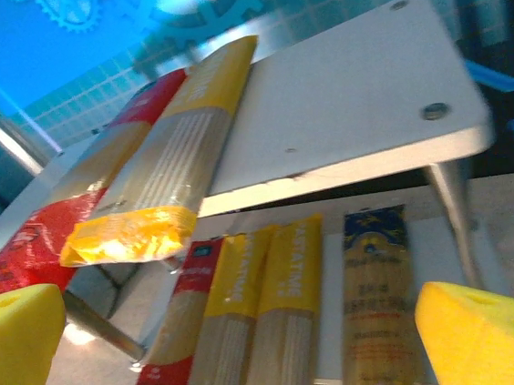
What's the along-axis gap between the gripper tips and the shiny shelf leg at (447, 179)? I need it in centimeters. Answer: 9.4
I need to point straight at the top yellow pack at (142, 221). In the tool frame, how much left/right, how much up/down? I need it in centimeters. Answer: left 5.2, then down 4.0
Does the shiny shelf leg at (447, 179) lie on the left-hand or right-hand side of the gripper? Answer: right
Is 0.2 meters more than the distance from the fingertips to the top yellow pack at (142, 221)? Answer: yep
